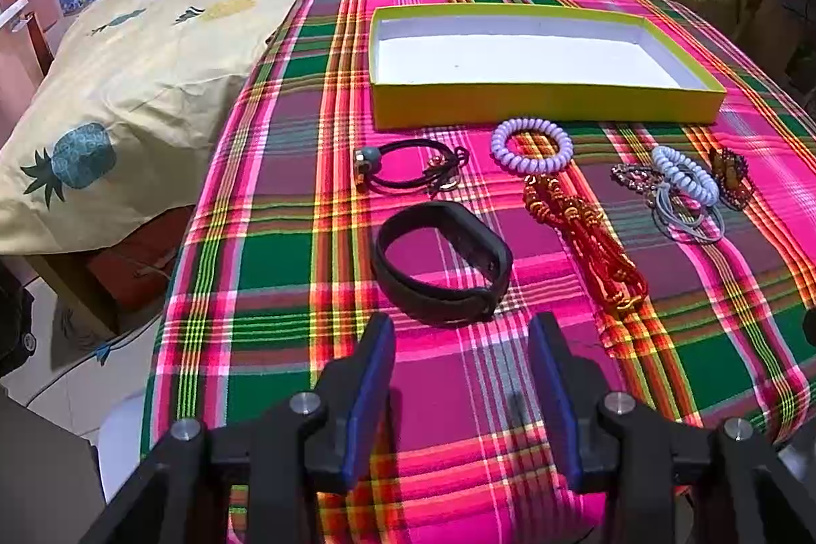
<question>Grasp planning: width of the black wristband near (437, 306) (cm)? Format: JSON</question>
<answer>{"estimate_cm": 6.6}</answer>
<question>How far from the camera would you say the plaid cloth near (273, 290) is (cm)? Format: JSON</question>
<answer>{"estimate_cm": 17.5}</answer>
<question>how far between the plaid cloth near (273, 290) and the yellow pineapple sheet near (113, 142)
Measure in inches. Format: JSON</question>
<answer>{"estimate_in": 18.4}</answer>
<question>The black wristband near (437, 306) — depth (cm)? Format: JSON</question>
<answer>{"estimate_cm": 16.8}</answer>
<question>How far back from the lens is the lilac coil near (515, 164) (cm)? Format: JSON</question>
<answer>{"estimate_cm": 23.7}</answer>
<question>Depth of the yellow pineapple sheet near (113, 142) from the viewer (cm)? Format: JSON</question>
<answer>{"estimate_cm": 40.6}</answer>
